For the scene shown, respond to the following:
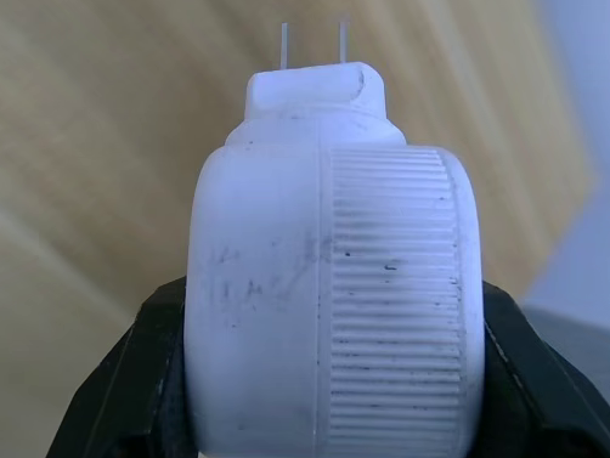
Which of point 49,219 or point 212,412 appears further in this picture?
point 49,219

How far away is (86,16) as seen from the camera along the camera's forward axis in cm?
11.2

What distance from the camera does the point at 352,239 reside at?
66mm

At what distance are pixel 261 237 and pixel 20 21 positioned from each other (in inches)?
3.36

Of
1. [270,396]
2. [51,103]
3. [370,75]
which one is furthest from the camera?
[51,103]

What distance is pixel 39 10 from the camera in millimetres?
105

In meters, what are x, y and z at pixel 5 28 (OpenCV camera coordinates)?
(-0.067, -0.045, 0.102)

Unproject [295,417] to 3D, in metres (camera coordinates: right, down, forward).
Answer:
(-0.001, 0.025, 0.064)

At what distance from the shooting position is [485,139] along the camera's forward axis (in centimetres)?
21.3

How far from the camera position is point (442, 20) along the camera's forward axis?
0.604 ft

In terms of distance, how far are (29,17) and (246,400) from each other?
99 millimetres

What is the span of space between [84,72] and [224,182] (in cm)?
6.9

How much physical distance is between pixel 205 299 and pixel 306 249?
0.015 meters

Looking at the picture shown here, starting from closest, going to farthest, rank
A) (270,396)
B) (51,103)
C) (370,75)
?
(270,396), (370,75), (51,103)

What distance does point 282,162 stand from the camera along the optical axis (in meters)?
0.070

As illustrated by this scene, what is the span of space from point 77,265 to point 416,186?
0.295 feet

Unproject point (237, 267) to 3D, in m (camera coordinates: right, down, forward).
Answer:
(-0.009, 0.005, 0.065)

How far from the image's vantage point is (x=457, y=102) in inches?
7.77

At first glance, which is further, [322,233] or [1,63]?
[1,63]

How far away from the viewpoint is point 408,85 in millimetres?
180

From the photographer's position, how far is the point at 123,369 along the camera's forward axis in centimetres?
6.1

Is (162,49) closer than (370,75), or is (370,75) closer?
(370,75)
